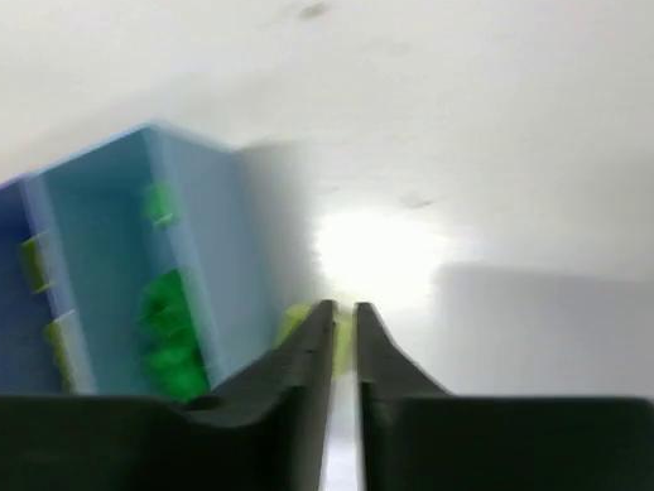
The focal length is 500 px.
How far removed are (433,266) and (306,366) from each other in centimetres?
15.3

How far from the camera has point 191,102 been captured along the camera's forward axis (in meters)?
0.301

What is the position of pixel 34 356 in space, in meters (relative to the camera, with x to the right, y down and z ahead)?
(-0.173, 0.066, 0.304)

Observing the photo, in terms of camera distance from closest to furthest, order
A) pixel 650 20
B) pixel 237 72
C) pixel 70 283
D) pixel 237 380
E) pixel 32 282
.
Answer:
pixel 237 380
pixel 650 20
pixel 70 283
pixel 237 72
pixel 32 282

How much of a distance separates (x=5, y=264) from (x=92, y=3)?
172 mm

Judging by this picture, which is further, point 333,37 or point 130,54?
point 130,54

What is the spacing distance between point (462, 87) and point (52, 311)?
0.280 metres

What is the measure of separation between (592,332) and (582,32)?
0.142m

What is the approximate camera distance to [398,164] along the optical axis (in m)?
0.257

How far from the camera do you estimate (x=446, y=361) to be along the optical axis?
0.817 feet

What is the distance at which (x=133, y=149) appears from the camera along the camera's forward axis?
0.805 feet

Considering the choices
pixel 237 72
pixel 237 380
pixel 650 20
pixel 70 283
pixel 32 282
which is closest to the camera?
pixel 237 380

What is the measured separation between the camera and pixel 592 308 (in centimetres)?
22.4

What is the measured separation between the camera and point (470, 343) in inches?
9.63

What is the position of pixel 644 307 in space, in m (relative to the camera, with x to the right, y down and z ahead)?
(0.146, 0.029, 0.217)

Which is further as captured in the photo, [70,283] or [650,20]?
[70,283]

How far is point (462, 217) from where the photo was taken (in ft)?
0.806

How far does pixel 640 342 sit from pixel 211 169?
227mm

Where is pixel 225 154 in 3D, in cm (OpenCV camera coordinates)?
(-5.7, -5.1, 28.4)

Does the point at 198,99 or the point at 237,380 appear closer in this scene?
the point at 237,380

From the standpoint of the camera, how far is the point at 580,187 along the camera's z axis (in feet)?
0.741

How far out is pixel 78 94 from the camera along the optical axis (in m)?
0.330

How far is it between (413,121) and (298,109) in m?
0.065
